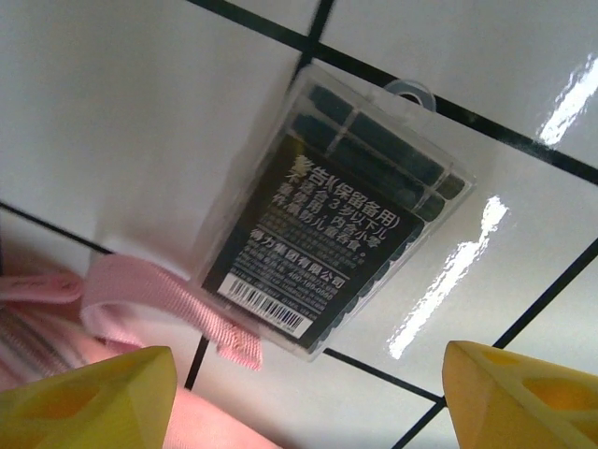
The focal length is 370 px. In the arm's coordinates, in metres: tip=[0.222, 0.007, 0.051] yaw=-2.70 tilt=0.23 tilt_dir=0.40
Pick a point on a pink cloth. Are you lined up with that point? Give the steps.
Pink cloth: pixel (42, 345)
Going straight down, the gripper lands at: (329, 285)
Offset right in the image ≈ -0.104 m
Offset up in the image ≈ -0.026 m
Image right, in the arm's axes = (cos(yaw), sin(yaw)) = (cos(-2.70), sin(-2.70)) = (-0.904, -0.427)
Image up, in the arm's axes = (-sin(yaw), cos(yaw)) = (0.427, -0.904)
Move = offset right × image right + offset up × image up = -0.104 × (-0.904, -0.427) + (-0.026) × (0.427, -0.904) = (0.083, 0.068) m
Goal = tip + move = (0.222, 0.007) + (0.083, 0.068) = (0.305, 0.075) m
Length of the move = √(0.083² + 0.068²) = 0.107 m
Lined up (within 0.02 m)? 0.107 ≥ 0.02, so no
